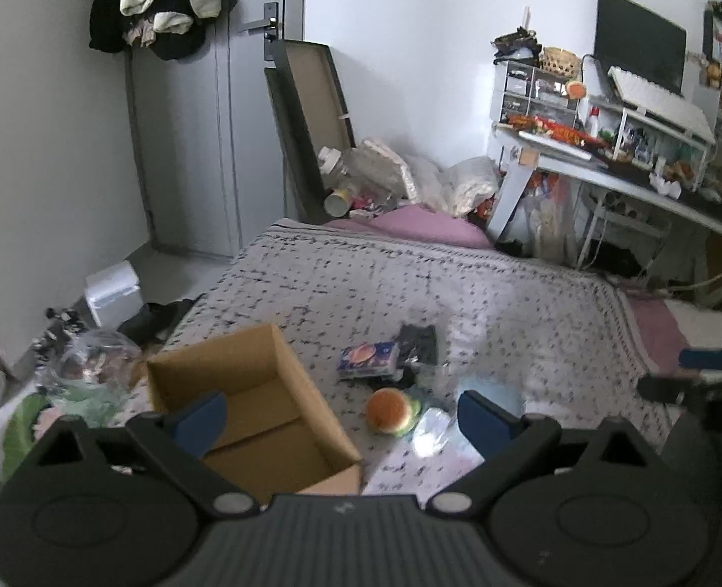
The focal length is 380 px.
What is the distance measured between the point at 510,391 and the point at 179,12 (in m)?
1.284

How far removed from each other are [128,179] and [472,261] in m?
1.433

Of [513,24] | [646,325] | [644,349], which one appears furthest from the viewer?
[513,24]

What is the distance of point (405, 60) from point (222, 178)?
0.810 m

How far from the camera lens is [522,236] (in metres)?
1.170

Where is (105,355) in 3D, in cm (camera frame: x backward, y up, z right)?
(-97.0, -19.3, -80.7)

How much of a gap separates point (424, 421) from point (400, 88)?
1023 mm

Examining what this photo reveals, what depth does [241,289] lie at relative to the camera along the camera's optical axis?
1.962 ft

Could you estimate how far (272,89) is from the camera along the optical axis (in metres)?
0.739

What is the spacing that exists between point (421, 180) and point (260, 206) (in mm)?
709

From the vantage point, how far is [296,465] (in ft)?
1.185

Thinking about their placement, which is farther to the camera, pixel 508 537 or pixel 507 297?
pixel 507 297

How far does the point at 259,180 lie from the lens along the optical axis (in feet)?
4.314

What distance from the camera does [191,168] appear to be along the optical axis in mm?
1335

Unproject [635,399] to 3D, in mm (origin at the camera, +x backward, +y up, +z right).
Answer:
(-427, -152, 410)

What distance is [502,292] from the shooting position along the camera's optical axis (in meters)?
0.624

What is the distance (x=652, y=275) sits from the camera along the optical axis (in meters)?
0.919

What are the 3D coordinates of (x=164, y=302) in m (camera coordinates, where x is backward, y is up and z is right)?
(-1.308, -0.032, -0.762)

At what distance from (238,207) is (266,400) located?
1.142m

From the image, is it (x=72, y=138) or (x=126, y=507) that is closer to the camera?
(x=126, y=507)

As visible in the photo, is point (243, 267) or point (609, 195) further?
point (609, 195)

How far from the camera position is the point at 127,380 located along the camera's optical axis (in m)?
0.943

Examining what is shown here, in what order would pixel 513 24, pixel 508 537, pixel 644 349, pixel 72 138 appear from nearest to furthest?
1. pixel 508 537
2. pixel 644 349
3. pixel 513 24
4. pixel 72 138
